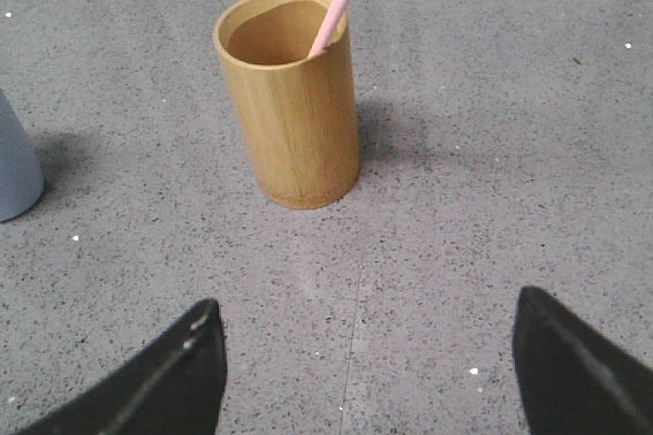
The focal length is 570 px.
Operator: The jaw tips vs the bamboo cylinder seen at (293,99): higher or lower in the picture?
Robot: lower
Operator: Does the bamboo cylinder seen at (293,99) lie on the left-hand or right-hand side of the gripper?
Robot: left
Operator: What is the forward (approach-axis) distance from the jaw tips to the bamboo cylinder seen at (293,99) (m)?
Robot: 0.222
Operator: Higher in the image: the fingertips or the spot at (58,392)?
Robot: the fingertips
